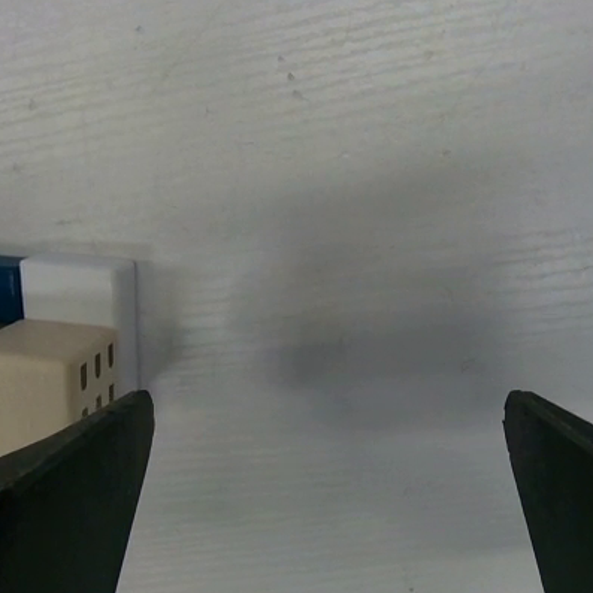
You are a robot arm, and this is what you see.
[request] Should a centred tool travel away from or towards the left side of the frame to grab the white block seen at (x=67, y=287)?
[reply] towards
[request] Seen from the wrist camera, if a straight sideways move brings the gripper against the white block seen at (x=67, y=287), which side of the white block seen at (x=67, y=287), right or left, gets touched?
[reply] right
